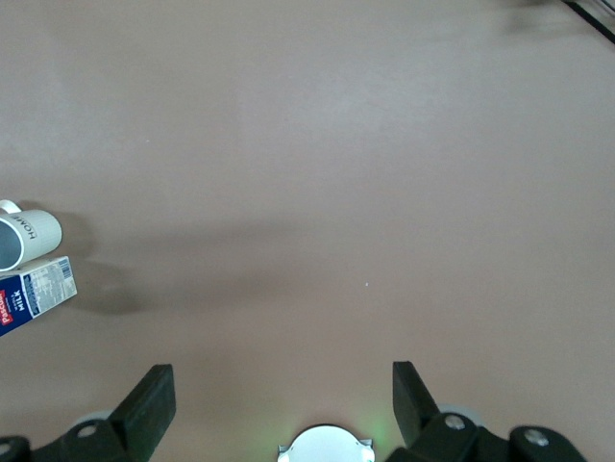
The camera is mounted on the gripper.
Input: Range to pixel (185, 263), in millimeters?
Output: 642 mm
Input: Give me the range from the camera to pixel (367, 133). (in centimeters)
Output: 60 cm
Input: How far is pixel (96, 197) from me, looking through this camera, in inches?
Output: 24 in
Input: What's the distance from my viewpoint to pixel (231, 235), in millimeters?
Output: 632 mm
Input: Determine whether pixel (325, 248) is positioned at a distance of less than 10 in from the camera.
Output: No
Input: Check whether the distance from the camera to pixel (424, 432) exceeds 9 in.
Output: No
